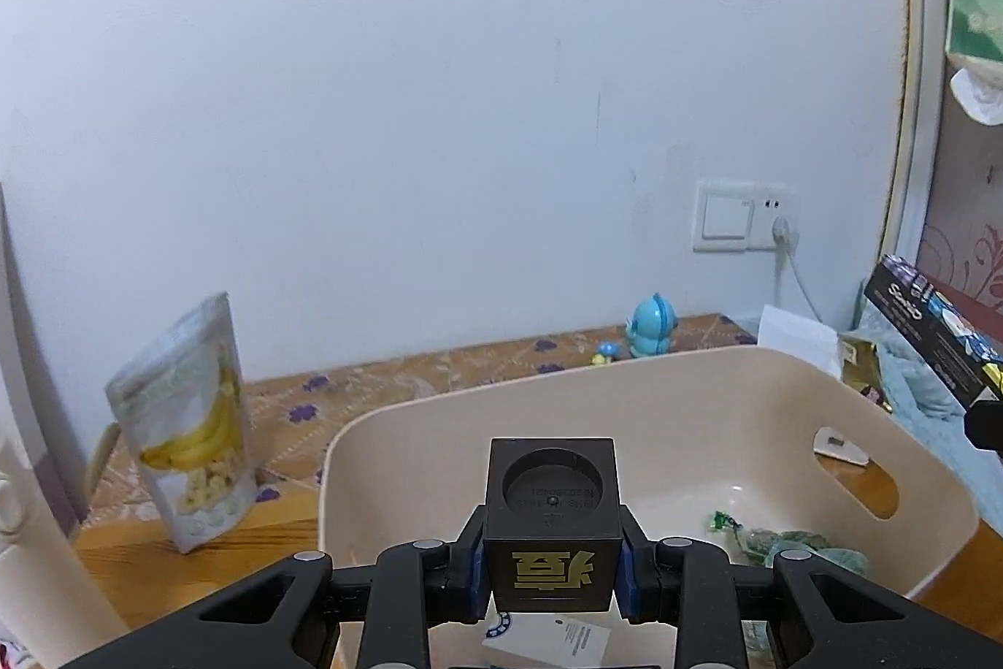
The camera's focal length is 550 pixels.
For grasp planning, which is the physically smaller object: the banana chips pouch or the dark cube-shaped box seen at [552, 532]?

The dark cube-shaped box.

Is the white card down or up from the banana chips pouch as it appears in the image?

Down.

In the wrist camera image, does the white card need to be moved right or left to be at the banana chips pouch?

Left.

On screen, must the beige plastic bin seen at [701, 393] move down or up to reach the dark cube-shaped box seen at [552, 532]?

Down.

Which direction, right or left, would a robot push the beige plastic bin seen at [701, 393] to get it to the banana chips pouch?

Left.

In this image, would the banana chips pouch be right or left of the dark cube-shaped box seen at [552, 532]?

Left.

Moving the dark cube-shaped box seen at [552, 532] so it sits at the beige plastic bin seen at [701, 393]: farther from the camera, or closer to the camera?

Farther.

